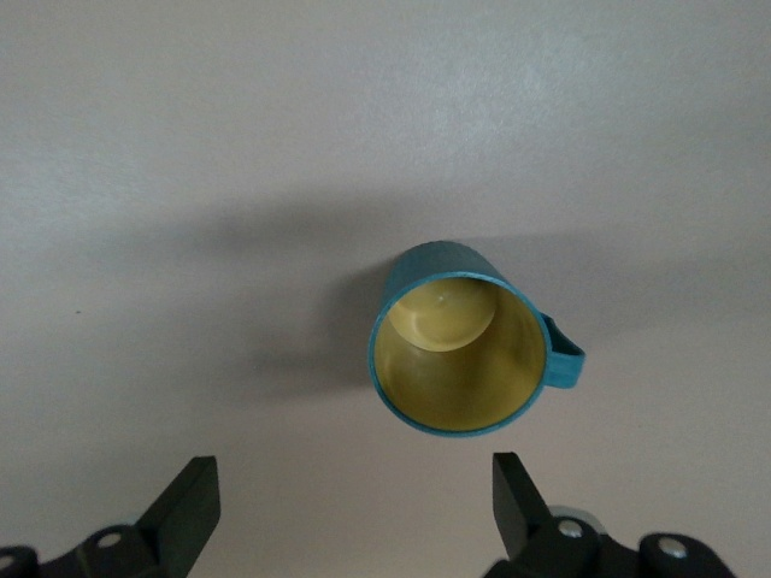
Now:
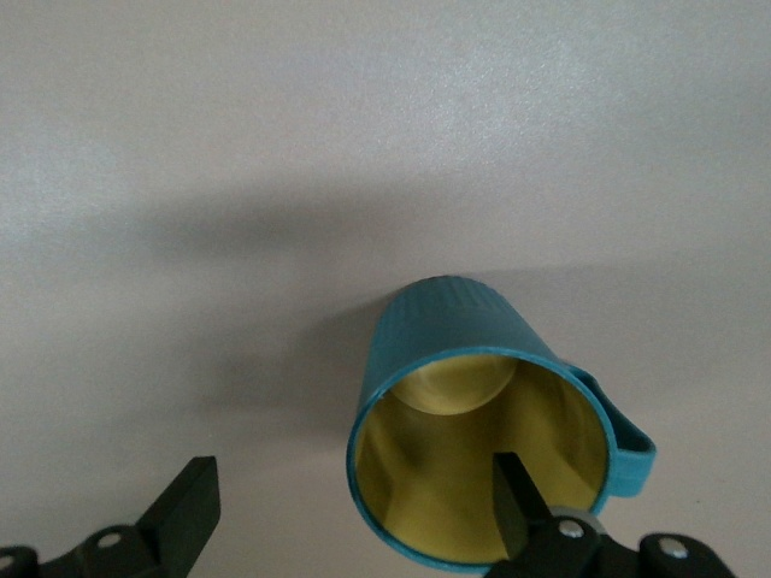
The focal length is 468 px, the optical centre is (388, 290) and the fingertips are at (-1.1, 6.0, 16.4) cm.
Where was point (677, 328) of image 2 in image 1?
[621, 283]
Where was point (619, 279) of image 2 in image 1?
[575, 245]
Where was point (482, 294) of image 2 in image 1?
[466, 251]
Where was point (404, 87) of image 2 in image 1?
[409, 97]
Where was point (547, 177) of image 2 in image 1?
[517, 165]
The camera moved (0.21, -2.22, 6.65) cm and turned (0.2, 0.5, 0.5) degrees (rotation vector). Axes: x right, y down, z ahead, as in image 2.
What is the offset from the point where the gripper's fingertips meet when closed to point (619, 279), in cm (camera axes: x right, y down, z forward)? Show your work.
Match in image 1: (575, 245)
Lens distortion: small
With the camera's turn undone = (575, 245) rotated by (-0.2, -0.5, -0.5) degrees = (570, 245)
Shift in x = 570 - 619 = -49 px
Pixels from centre = 570 - 388 = 182 px
Depth = (focal length · move right - pixels from centre · move ahead) / shift = (468 · 0.21 - 182 · 6.65) / (-49) = (98.28 - 1210.3) / (-49) = -1112.02 / (-49) = 22.7 cm
Right of the camera = (x - centre x) · depth / focal length = (619 - 388) · 22.7 / 468 = 11.2 cm
Down from the camera = (y - centre y) · depth / focal length = (279 - 290) · 22.7 / 468 = -0.5 cm
From the fingertips = (right, down, depth) - fingertips = (11.2, -0.5, 22.7) - (-1.1, 6.0, 16.4) = (12.3, -6.5, 6.3) cm
Between the fingers? no
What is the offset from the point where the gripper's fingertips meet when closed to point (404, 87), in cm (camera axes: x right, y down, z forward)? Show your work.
Match in image 1: (409, 97)
Lens distortion: small
With the camera's turn undone = (409, 97) rotated by (-0.2, -0.5, -0.5) degrees = (403, 99)
Shift in y = 99 - 87 = 12 px
Pixels from centre = 99 - 290 = -191 px
Depth = (focal length · move down - pixels from centre · move ahead) / shift = (468 · (-2.22) - (-191) · 6.65) / 12 = (-1038.96 - (-1270.15)) / 12 = 231.19 / 12 = 19.3 cm
Right of the camera = (x - centre x) · depth / focal length = (404 - 388) · 19.3 / 468 = 0.7 cm
Down from the camera = (y - centre y) · depth / focal length = (87 - 290) · 19.3 / 468 = -8.4 cm
From the fingertips = (right, down, depth) - fingertips = (0.7, -8.4, 19.3) - (-1.1, 6.0, 16.4) = (1.8, -14.4, 2.9) cm
Between the fingers? no
